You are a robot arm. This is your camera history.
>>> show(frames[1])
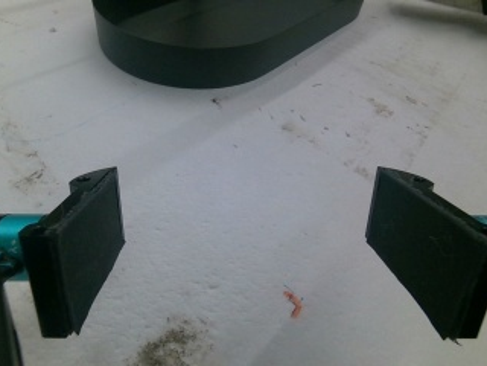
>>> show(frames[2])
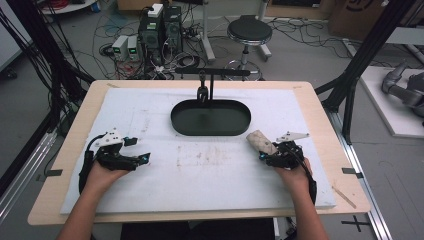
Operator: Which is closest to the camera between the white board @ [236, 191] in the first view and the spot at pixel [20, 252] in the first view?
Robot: The spot at pixel [20, 252] in the first view is nearer the lens.
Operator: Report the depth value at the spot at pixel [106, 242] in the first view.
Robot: About 8.9cm.
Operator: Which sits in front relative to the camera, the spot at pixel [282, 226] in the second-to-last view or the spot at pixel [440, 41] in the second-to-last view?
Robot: It's the spot at pixel [282, 226] in the second-to-last view.
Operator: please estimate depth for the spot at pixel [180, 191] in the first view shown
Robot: Depth: 17.1cm.
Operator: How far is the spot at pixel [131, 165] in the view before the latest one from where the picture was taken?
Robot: That's 17.8cm.
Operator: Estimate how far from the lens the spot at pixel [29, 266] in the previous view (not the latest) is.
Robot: Approximately 6.5cm.
